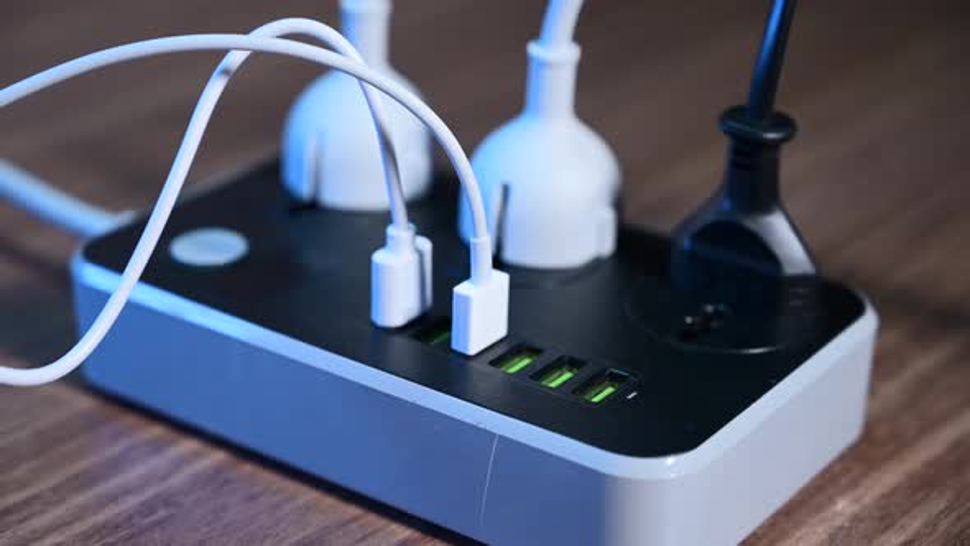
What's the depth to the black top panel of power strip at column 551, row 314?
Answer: 62.3 cm.
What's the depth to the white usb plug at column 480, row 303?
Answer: 59.6 cm.
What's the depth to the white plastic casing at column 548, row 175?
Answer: 63.7 cm.
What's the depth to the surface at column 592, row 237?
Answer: 64.9 cm.
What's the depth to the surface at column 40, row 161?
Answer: 78.0 cm.
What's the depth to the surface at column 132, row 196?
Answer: 76.2 cm.
